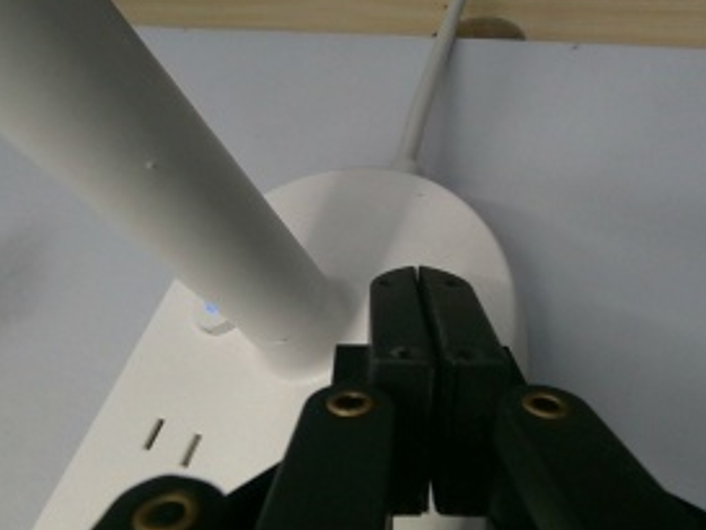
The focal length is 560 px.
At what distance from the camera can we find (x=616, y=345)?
14.0 centimetres

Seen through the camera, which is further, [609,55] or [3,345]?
[3,345]

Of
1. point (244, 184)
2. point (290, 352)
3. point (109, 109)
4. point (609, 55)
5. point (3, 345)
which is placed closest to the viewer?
point (109, 109)

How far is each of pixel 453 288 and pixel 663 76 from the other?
0.421 ft

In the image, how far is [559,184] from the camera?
0.169m

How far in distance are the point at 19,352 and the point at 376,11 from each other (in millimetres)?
219

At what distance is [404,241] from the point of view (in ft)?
0.470

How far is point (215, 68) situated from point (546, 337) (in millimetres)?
198

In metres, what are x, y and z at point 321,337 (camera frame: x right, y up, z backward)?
(-0.006, -0.015, -0.115)

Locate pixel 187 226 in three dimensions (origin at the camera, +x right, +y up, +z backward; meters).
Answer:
(-0.026, 0.006, -0.088)

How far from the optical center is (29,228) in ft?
0.826

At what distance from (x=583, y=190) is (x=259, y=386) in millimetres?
108

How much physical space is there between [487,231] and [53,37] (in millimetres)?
102

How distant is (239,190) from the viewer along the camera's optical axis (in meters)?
0.093

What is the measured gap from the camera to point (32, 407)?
0.648ft

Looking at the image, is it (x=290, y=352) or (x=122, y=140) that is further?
(x=290, y=352)

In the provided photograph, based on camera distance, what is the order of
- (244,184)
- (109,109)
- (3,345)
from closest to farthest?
(109,109)
(244,184)
(3,345)

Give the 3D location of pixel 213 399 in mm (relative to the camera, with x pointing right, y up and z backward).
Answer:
(-34, -33, -137)

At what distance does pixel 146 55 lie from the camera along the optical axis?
74 mm

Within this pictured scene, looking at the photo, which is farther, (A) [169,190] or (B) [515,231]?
(B) [515,231]

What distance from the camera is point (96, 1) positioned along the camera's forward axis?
0.067 meters

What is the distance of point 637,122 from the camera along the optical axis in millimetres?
170

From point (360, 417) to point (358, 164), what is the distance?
0.145 meters
